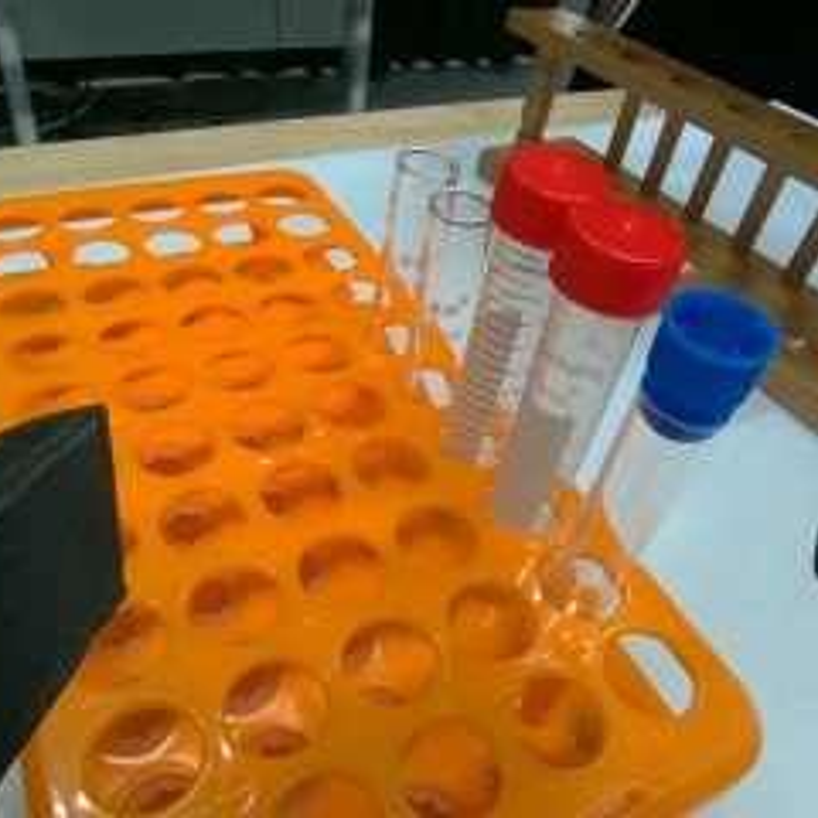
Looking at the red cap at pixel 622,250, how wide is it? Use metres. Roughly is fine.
0.02 metres
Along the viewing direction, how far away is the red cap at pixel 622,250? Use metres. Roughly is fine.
0.12 metres
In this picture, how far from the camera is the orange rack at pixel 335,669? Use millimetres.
135 millimetres
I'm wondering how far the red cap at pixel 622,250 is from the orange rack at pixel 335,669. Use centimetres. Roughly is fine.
9 centimetres
